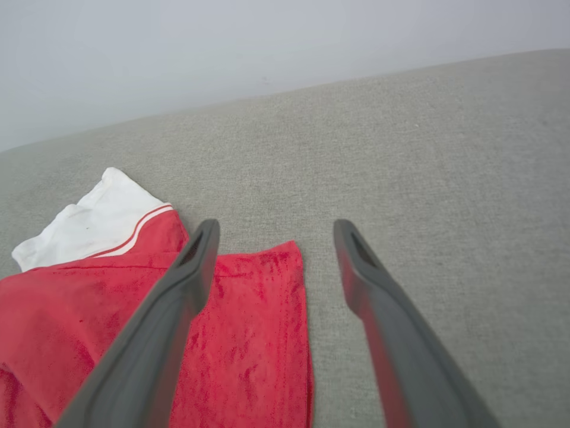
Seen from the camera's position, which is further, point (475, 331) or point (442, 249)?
point (442, 249)

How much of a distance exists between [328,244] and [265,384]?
97mm

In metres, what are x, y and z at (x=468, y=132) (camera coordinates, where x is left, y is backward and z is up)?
(-0.157, -0.250, 0.070)

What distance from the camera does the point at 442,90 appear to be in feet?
0.982

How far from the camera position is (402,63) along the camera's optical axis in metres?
0.485

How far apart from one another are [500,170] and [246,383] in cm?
23.0

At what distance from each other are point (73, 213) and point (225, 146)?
0.171 metres

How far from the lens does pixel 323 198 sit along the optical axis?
0.767ft

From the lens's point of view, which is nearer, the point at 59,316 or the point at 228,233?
the point at 59,316

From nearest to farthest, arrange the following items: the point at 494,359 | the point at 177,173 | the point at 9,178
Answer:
1. the point at 494,359
2. the point at 177,173
3. the point at 9,178

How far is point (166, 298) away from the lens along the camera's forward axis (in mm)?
73

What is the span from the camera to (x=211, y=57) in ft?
1.638

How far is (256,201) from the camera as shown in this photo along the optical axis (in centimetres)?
24.8

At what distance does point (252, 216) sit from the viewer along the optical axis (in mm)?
238

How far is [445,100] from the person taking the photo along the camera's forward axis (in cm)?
28.6

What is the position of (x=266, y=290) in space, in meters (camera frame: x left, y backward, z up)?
(0.013, -0.195, -0.051)

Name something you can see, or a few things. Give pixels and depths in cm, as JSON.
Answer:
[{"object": "garment", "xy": [73, 321], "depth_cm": 16.9}]

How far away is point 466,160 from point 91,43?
61.7 centimetres
